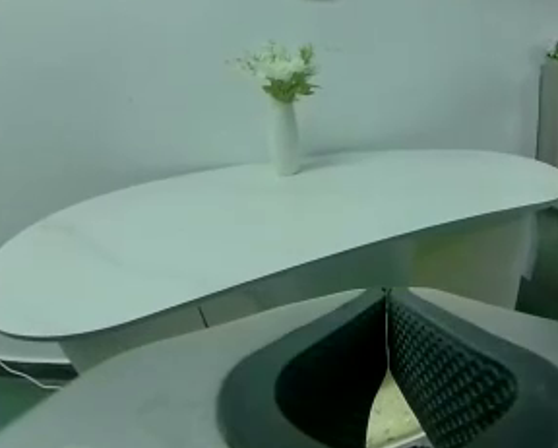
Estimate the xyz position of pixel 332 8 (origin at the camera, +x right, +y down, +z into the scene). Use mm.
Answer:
(115, -598, 672)

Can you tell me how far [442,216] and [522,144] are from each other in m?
0.955

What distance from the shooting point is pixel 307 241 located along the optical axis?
41.1 centimetres

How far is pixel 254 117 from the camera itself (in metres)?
0.801

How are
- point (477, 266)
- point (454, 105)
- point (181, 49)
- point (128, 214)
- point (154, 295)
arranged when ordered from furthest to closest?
point (454, 105) > point (181, 49) > point (128, 214) > point (477, 266) > point (154, 295)

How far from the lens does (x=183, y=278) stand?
379 mm

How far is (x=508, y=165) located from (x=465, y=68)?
0.471 m

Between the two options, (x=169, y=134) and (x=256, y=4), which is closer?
(x=256, y=4)

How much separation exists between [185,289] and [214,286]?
0.035 metres

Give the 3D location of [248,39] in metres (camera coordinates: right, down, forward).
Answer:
(-0.108, -0.481, 0.706)

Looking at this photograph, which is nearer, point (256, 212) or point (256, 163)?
point (256, 212)

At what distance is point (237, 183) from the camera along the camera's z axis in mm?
705

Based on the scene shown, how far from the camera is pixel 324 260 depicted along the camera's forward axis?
37.4 cm

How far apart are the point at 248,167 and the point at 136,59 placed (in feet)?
1.388

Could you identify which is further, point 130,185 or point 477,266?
point 130,185

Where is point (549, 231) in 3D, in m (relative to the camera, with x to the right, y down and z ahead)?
(1.168, 0.109, 0.959)

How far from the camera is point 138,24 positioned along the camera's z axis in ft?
2.206

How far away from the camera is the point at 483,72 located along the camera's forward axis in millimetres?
764

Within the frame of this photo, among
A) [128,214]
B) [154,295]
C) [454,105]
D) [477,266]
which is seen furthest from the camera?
[454,105]

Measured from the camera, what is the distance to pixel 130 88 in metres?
0.744

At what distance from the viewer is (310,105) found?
31.20 inches

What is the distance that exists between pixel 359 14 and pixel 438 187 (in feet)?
1.891

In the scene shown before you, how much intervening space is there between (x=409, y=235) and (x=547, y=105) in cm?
109.6
